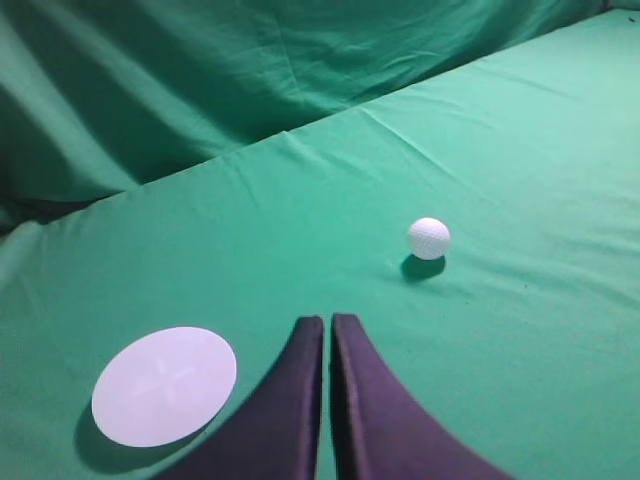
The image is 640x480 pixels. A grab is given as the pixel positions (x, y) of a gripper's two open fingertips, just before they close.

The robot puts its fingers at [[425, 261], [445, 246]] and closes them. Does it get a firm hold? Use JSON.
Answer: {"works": false, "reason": "finger_hits_object"}

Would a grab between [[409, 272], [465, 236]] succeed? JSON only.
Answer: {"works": true}

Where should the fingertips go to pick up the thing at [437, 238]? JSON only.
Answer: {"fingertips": [[413, 266], [456, 241]]}

